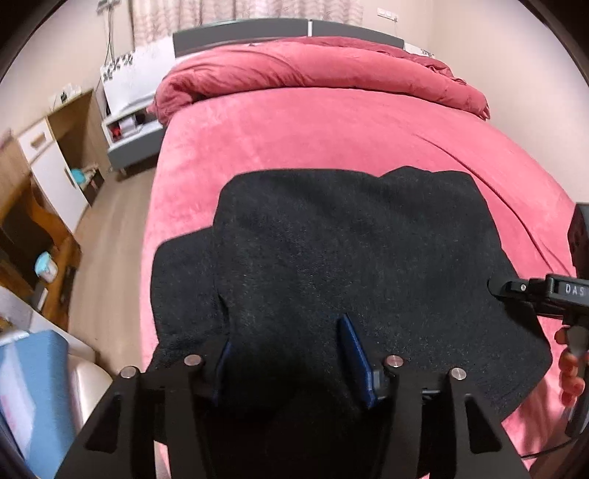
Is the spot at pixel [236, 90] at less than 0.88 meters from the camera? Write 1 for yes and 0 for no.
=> 1
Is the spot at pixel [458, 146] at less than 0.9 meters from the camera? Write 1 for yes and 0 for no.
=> 1
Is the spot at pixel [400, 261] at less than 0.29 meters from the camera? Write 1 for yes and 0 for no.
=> 1
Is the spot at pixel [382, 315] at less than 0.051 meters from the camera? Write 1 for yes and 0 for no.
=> 0
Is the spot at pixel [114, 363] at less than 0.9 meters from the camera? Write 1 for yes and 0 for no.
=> 1
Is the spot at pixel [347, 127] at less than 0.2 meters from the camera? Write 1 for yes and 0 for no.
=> 0
